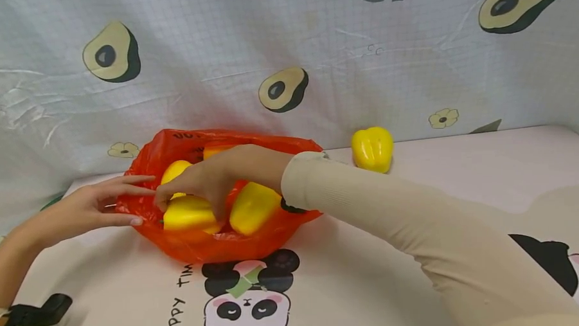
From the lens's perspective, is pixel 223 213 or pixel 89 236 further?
pixel 89 236

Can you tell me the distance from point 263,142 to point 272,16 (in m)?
0.200

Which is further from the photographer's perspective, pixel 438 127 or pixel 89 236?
pixel 438 127

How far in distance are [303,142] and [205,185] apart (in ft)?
0.506

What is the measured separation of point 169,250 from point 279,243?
15.3 centimetres

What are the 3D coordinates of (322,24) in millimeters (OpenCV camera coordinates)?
(48, -221, 433)

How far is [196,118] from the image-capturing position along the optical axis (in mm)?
561

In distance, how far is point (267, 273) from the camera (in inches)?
17.01

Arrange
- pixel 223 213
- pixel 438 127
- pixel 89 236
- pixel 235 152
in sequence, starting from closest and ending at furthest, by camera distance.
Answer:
1. pixel 235 152
2. pixel 223 213
3. pixel 89 236
4. pixel 438 127

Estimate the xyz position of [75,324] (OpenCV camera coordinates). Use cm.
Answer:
(-27.7, 23.2, 40.1)

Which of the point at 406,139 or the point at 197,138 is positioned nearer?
the point at 197,138

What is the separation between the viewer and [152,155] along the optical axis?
48.8 cm

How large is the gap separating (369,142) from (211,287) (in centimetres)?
35.1

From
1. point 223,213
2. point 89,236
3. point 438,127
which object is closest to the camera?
point 223,213

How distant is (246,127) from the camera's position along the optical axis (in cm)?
57.3

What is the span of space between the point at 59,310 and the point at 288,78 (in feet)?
1.519

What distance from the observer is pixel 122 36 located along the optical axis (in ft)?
1.435

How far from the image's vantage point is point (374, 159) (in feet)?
1.730

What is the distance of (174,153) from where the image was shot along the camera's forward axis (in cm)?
55.0

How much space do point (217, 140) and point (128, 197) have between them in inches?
6.87

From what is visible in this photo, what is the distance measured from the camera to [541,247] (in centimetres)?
41.9

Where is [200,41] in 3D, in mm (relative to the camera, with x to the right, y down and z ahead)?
(-134, -202, 448)

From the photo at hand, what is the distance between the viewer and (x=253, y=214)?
0.454 m
